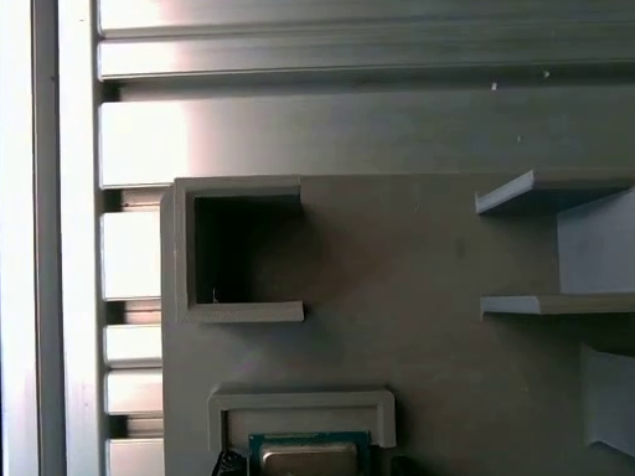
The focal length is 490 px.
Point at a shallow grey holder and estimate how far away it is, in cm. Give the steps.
Location: (607, 216)
Edges: (566, 174), (571, 312)
Apparent span = √((571 - 566)² + (312 - 174)²) = 138 px
Physical span ≈ 3.7 cm
Depth = focal length · physical span / apparent span = 490 · 3.7 / 138 = 13.1 cm
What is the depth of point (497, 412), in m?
0.164
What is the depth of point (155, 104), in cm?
17.6
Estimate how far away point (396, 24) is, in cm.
17.6
